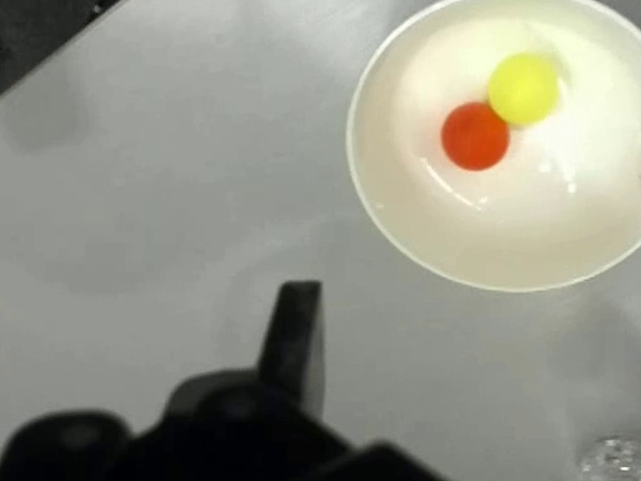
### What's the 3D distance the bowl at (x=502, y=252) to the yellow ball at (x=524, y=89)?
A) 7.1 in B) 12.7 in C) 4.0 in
C)

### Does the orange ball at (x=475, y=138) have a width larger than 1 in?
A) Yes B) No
A)

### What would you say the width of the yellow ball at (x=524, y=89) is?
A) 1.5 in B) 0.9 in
A)

